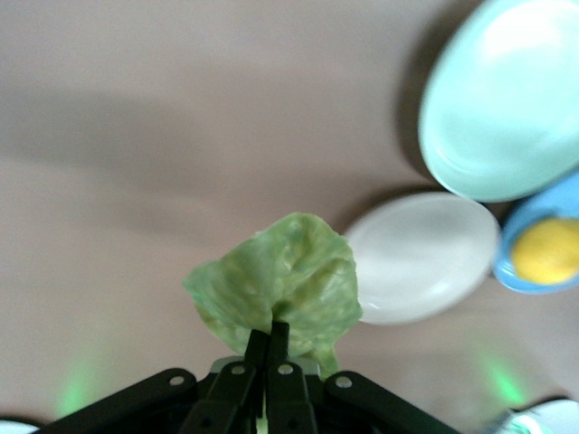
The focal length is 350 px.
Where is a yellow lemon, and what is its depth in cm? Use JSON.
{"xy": [545, 250], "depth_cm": 37.2}
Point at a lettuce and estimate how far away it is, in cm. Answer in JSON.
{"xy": [290, 275], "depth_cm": 14.7}
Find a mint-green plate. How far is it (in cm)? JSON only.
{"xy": [499, 121], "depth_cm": 31.5}
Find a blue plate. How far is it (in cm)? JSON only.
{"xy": [557, 201], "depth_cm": 38.2}
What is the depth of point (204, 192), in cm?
33.0
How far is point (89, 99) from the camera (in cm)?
26.7
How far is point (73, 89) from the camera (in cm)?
26.1
